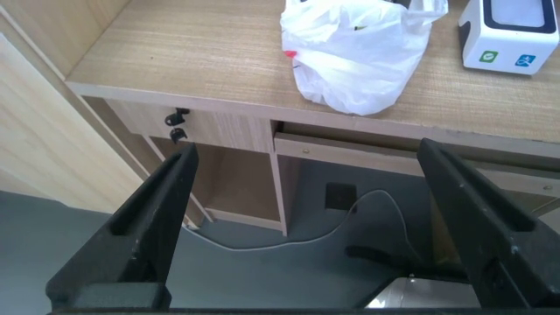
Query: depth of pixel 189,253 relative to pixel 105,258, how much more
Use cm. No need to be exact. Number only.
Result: 93
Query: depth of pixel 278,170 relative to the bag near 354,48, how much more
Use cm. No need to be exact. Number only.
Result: 30
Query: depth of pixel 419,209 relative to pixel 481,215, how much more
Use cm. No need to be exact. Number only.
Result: 94
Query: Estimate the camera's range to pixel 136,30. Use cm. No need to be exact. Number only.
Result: 50
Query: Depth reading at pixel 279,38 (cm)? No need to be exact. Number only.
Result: 46
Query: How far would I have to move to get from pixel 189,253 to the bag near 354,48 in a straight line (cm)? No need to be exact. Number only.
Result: 90
